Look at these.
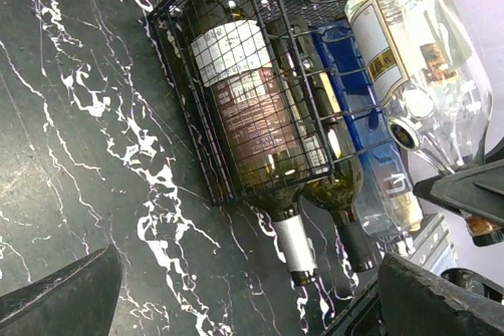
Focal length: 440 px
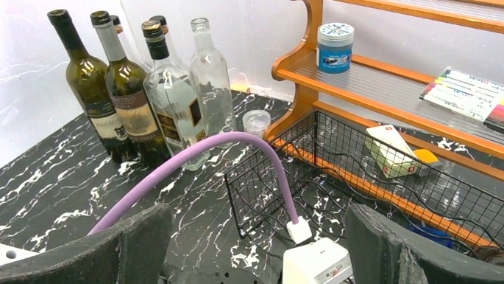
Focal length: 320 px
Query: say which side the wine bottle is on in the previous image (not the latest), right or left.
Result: right
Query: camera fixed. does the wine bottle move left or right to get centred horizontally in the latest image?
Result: right
